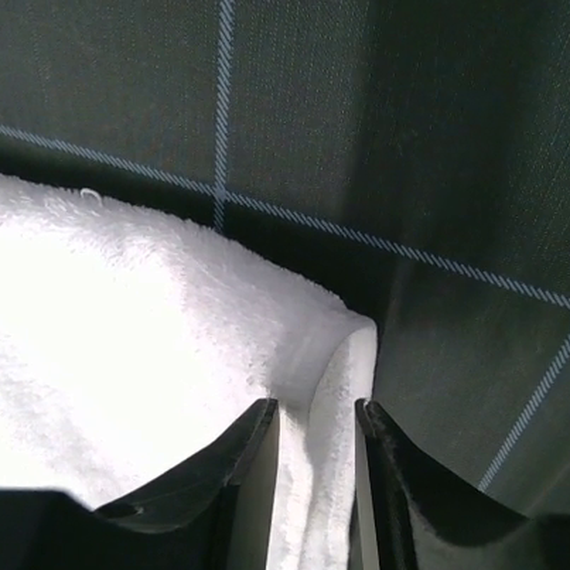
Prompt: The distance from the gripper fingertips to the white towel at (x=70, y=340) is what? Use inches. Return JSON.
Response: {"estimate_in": 3.4}

